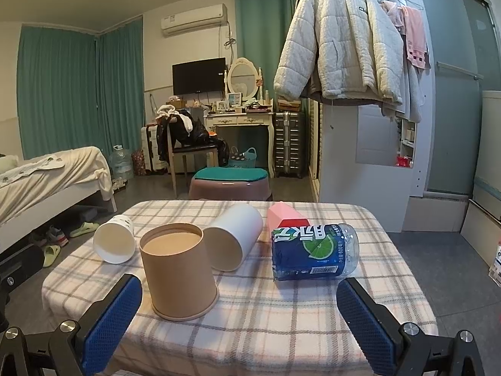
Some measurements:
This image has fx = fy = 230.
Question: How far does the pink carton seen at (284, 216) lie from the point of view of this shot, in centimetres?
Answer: 34.3 cm.

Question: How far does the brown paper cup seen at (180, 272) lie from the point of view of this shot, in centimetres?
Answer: 22.4 cm.

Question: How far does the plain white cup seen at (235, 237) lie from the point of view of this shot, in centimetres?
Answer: 29.8 cm.

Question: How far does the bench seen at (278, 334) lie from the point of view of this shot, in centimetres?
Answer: 21.8 cm.

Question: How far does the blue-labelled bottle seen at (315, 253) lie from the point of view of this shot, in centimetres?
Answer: 26.9 cm.

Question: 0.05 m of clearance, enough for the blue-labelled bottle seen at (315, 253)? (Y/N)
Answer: N.

